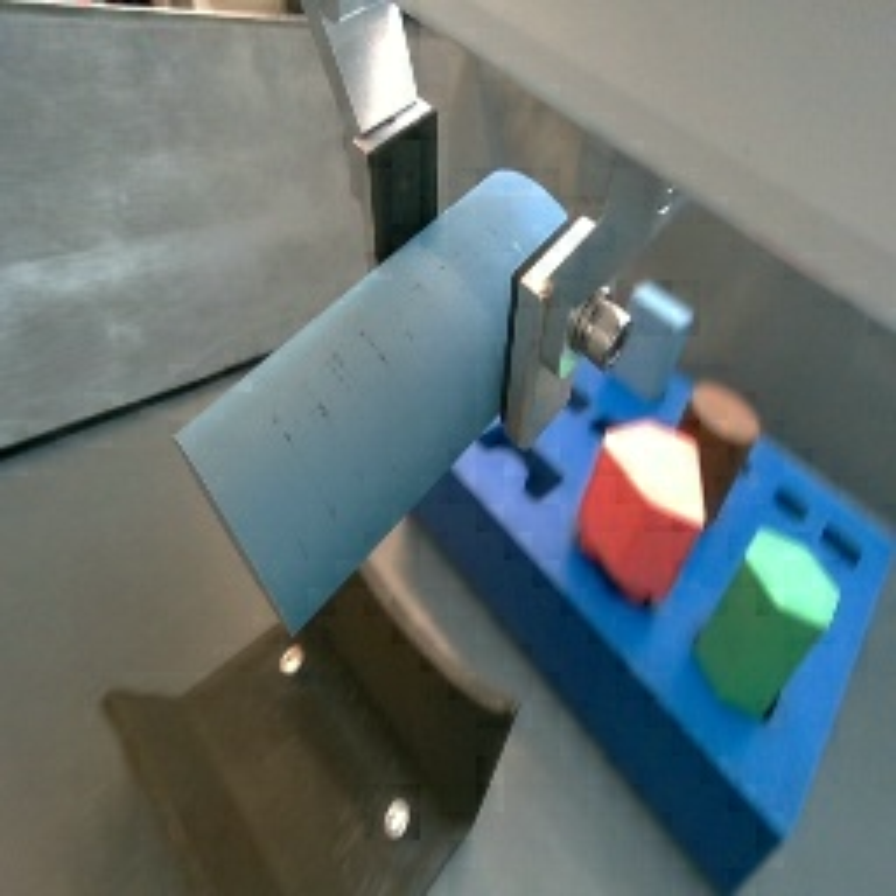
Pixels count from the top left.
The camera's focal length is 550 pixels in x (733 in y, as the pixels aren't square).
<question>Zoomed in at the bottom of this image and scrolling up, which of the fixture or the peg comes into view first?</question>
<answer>the fixture</answer>
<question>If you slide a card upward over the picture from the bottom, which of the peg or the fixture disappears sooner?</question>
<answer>the fixture</answer>
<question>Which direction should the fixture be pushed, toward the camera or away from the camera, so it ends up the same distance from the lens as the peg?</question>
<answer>toward the camera</answer>
